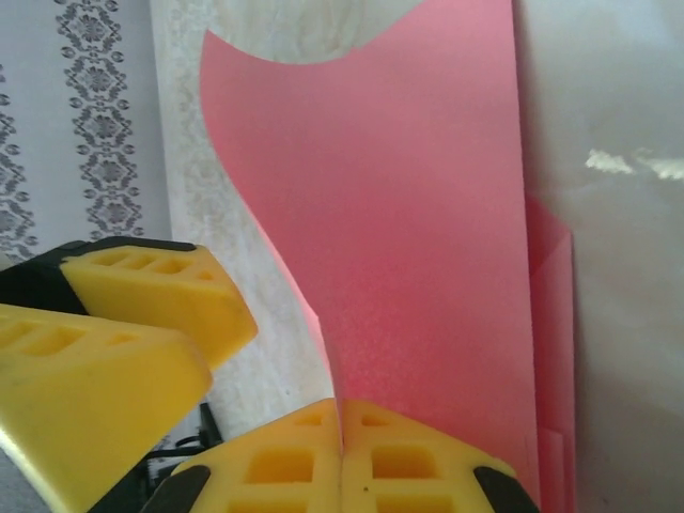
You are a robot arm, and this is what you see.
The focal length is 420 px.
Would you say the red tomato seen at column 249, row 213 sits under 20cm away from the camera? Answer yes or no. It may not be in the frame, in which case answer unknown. unknown
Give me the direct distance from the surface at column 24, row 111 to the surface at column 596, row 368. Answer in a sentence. They're about 61.6cm apart.
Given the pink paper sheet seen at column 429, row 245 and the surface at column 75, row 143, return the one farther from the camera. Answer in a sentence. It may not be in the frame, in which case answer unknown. The surface at column 75, row 143 sits farther back.
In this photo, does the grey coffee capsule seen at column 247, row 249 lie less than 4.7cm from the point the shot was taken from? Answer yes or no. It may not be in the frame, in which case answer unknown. unknown
